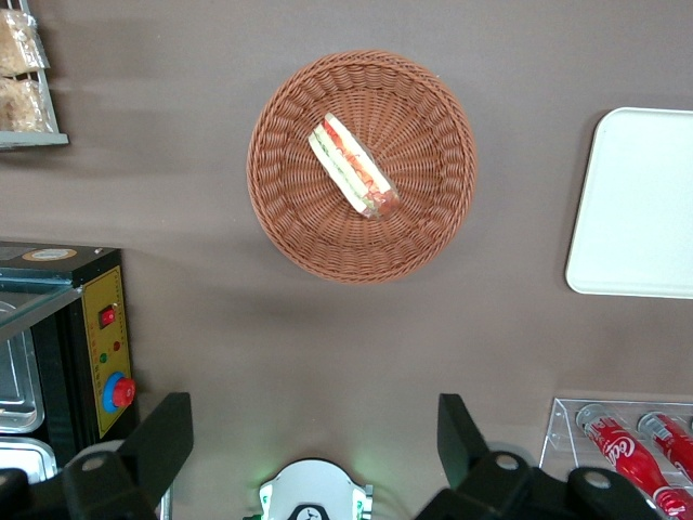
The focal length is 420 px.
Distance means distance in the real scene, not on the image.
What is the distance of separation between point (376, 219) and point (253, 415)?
0.39 m

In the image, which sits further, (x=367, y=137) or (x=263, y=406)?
(x=263, y=406)

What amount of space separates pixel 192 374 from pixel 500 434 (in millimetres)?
530

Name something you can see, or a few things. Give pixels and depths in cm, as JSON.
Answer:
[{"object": "sandwich", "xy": [353, 166], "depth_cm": 49.1}, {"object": "tray", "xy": [633, 206], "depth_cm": 60.2}, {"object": "basket", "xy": [292, 228], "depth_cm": 58.6}]

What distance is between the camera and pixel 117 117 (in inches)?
22.46

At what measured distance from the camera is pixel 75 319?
52.0 cm

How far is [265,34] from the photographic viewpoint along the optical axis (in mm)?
541

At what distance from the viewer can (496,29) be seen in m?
0.54

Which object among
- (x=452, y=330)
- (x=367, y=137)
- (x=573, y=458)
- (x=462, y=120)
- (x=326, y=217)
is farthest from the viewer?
(x=573, y=458)

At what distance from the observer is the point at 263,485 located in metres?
0.73

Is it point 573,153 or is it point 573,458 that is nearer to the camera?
point 573,153

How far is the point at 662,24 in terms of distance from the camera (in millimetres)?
537

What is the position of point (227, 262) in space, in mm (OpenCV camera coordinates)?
(-182, -4, 629)

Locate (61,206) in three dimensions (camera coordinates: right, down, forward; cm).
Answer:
(-41.8, -8.6, 60.5)

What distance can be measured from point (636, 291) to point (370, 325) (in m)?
0.41

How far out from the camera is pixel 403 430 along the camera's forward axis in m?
0.71

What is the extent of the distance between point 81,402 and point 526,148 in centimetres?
68.3

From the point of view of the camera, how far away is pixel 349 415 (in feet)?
2.32
